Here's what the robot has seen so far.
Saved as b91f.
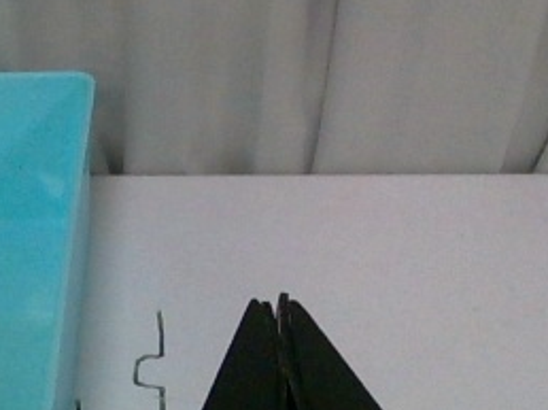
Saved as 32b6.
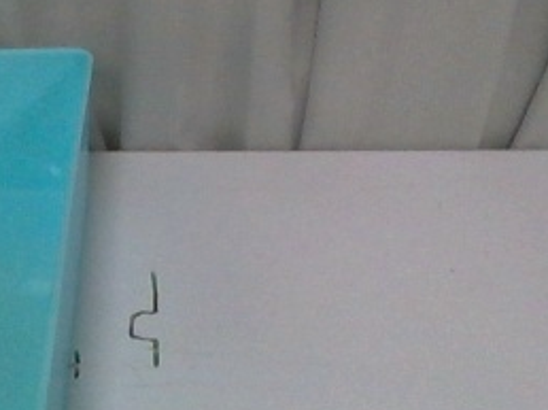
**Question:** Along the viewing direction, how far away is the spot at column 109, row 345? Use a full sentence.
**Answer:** The distance between the lens and the spot at column 109, row 345 is 0.46 m.

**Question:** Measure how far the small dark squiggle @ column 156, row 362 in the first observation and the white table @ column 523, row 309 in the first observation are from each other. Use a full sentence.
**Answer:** The small dark squiggle @ column 156, row 362 in the first observation and the white table @ column 523, row 309 in the first observation are 0.21 m apart.

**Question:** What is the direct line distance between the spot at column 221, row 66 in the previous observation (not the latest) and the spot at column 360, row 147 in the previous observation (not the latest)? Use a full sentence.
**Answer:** The distance separating the spot at column 221, row 66 in the previous observation (not the latest) and the spot at column 360, row 147 in the previous observation (not the latest) is roughly 0.11 m.

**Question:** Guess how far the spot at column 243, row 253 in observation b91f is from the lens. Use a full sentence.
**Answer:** The spot at column 243, row 253 in observation b91f appears at a camera distance of 0.52 m.

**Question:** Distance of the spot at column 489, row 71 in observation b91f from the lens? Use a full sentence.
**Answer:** From the lens, the spot at column 489, row 71 in observation b91f is about 0.54 m away.

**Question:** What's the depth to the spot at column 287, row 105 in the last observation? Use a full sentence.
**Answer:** Measured from the camera, the spot at column 287, row 105 in the last observation is 0.60 m away.

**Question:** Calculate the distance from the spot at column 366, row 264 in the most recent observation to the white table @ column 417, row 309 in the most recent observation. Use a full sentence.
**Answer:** The 3D distance between the spot at column 366, row 264 in the most recent observation and the white table @ column 417, row 309 in the most recent observation comes to 0.04 m.

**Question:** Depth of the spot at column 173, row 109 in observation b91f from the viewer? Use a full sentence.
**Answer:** The spot at column 173, row 109 in observation b91f appears at a camera distance of 0.55 m.

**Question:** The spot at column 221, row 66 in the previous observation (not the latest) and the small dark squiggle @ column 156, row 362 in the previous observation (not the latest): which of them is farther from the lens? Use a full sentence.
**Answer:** Out of the spot at column 221, row 66 in the previous observation (not the latest) and the small dark squiggle @ column 156, row 362 in the previous observation (not the latest), the one further from the camera is the spot at column 221, row 66 in the previous observation (not the latest).

